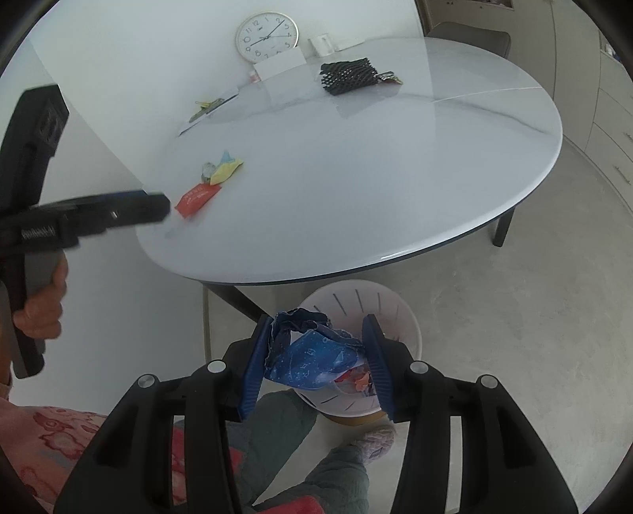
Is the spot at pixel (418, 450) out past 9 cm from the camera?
No.
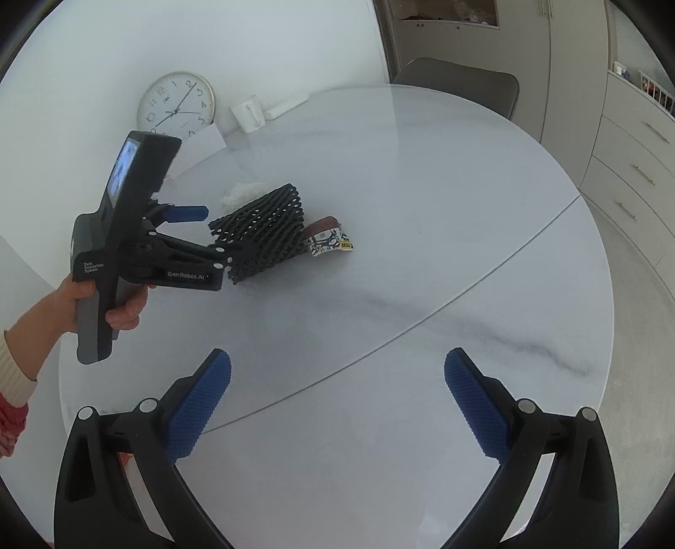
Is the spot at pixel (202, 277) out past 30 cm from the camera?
No.
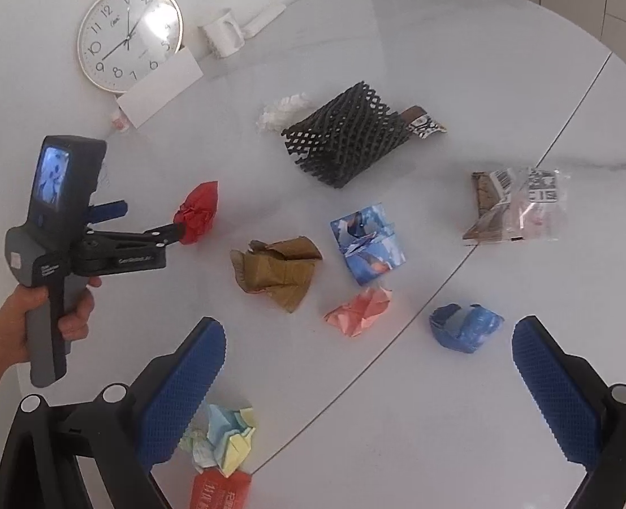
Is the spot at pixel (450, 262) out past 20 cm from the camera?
Yes.
